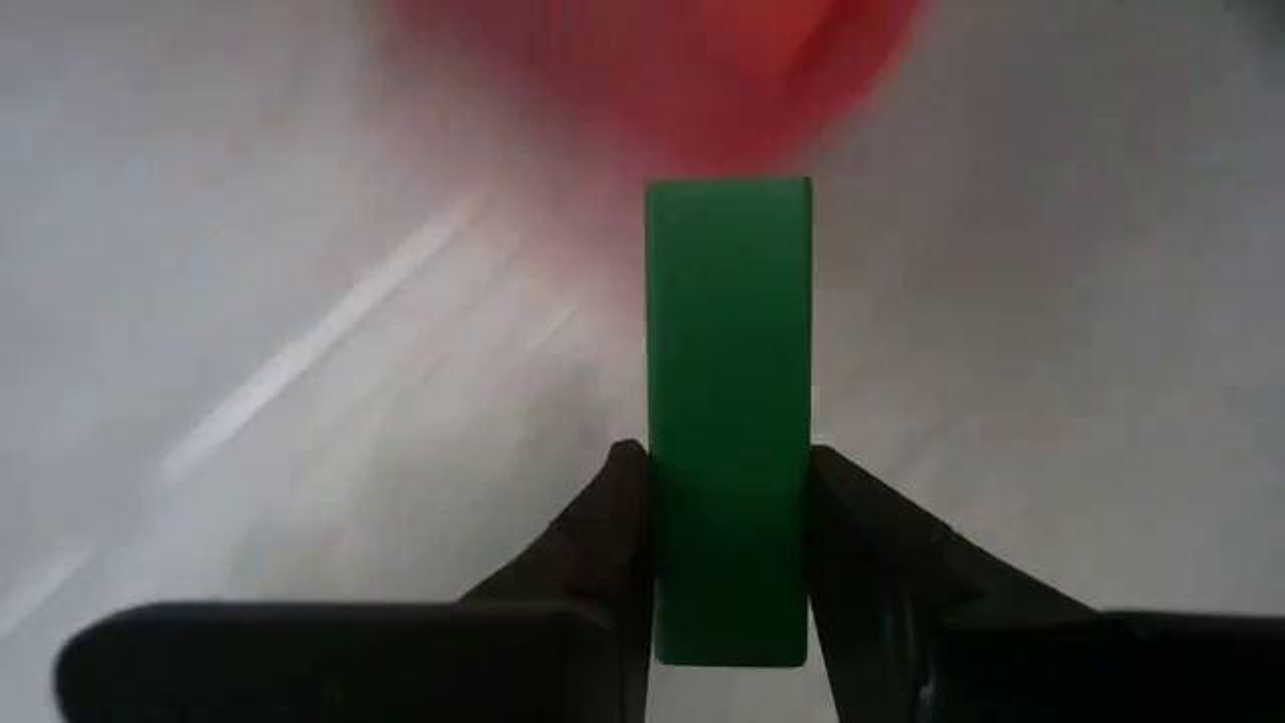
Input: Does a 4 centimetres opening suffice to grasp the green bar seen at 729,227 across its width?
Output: Yes
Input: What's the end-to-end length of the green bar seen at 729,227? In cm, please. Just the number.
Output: 7.1
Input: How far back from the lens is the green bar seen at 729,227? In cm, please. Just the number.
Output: 9.5
